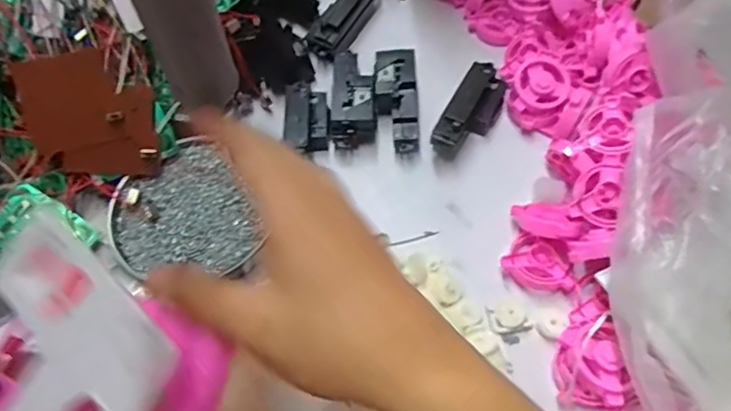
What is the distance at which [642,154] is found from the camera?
1.180 feet

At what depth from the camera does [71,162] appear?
0.463 metres

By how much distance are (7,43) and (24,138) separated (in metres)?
0.076

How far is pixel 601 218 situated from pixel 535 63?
0.157 metres

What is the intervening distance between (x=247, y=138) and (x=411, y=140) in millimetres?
263

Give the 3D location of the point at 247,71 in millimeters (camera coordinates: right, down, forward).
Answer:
(-107, -121, 514)

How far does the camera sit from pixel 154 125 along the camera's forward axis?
1.567 ft

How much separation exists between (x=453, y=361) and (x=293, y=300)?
0.063 meters

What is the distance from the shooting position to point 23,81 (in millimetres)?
469

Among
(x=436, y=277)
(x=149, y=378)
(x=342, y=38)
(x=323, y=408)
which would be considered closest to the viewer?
(x=149, y=378)

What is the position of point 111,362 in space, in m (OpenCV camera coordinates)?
(-0.092, 0.057, 0.207)

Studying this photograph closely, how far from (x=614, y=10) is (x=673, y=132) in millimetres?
202

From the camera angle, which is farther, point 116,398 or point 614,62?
point 614,62

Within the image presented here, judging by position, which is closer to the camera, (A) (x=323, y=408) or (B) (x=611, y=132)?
(A) (x=323, y=408)

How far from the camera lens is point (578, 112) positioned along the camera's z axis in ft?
1.549

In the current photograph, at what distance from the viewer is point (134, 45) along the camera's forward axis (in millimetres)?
468

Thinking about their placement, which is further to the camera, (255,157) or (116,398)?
(255,157)

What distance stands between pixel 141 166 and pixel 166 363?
0.316 m

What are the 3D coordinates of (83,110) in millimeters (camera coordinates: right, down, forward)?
(-249, -84, 503)

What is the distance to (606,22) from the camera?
47.9 centimetres

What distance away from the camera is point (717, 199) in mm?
336

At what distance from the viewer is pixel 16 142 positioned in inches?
18.00

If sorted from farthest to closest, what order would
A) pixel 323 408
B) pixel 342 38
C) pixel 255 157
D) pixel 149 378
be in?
pixel 342 38 > pixel 323 408 > pixel 255 157 > pixel 149 378
